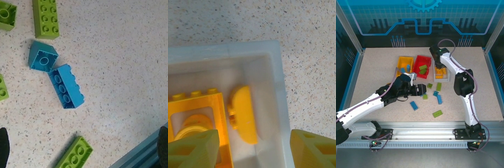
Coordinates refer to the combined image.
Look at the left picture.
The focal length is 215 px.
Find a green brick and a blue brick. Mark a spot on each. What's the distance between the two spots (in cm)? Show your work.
Green brick: at (73, 161), depth ≈ 31.4 cm
Blue brick: at (66, 86), depth ≈ 30.5 cm
Offset across the image ≈ 11.2 cm
Depth offset = 31.4 − 30.5 = 0.9 cm
Distance = √(offset across the image² + depth offset²) = √(11.2² + 0.9²) = 11.2 cm
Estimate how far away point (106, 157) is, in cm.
36.0
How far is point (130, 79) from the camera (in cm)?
43.7
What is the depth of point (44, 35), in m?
0.32
